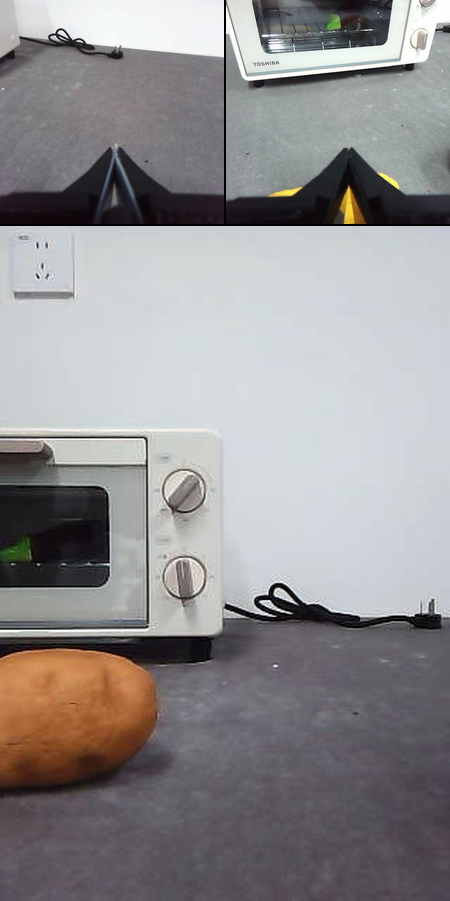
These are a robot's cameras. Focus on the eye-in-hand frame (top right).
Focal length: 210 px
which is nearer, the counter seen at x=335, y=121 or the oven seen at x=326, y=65 The counter sits closer.
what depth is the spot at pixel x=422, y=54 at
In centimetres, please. Close to 42.6 centimetres.
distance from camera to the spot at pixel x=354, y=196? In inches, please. 4.0 inches.
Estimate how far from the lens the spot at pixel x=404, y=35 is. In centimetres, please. Its depth is about 39.5 centimetres.
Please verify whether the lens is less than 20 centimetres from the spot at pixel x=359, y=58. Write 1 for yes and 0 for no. 0
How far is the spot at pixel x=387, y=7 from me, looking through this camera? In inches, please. It's roughly 14.2 inches from the lens.
